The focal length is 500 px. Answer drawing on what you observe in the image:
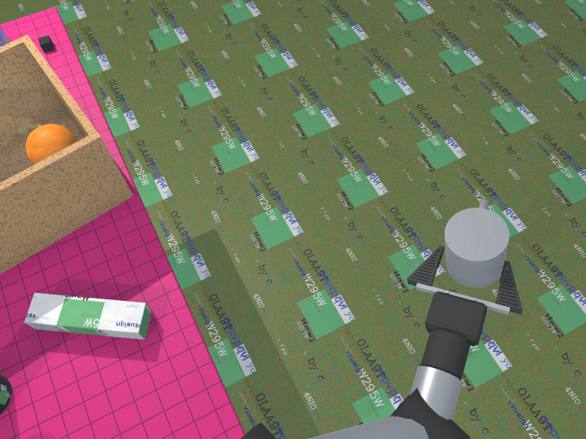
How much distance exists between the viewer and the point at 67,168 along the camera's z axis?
73.5 centimetres

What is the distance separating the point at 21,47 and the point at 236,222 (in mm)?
1123

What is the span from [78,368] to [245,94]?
5.314 feet

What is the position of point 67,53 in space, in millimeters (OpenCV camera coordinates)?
(-466, -342, 1038)

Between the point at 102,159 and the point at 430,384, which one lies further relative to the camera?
the point at 102,159

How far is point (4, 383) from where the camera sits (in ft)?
2.332

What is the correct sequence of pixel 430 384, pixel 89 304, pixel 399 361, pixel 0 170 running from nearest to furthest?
1. pixel 430 384
2. pixel 89 304
3. pixel 0 170
4. pixel 399 361

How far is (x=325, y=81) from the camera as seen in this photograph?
2.204 m

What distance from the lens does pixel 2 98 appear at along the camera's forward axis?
0.868 metres

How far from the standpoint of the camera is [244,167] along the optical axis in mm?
1996

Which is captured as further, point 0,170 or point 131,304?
point 0,170

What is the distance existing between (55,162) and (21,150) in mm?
268

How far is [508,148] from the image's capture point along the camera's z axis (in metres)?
2.036

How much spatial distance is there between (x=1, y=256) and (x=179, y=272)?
1015 millimetres

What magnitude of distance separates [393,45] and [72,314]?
1985mm

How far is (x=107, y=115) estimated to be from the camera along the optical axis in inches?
83.39

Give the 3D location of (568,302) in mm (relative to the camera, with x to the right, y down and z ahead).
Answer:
(949, 287, 1735)

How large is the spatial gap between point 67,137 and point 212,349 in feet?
3.261

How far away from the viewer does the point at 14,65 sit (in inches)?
32.96

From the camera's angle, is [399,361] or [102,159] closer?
[102,159]

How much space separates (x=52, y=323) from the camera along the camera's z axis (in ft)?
2.413

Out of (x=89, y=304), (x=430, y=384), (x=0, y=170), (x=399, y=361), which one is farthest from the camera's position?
(x=399, y=361)

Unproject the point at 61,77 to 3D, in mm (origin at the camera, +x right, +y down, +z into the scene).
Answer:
(-465, -286, 1008)
